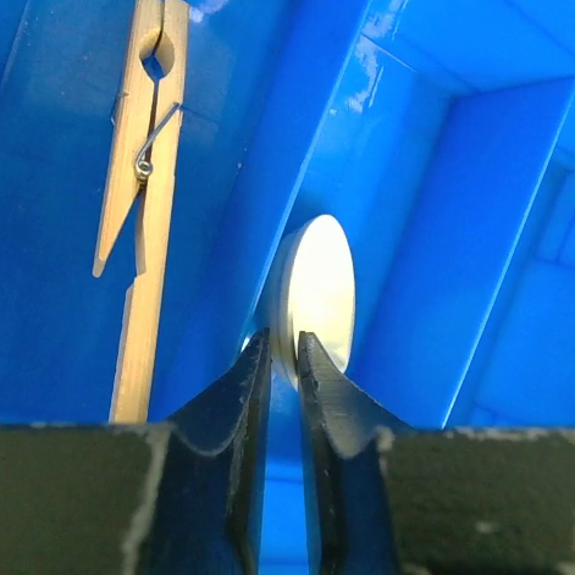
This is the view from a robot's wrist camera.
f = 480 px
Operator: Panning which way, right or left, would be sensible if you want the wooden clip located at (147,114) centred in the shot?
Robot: Left.
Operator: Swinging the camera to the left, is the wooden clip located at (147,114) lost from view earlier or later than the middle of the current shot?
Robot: Later.
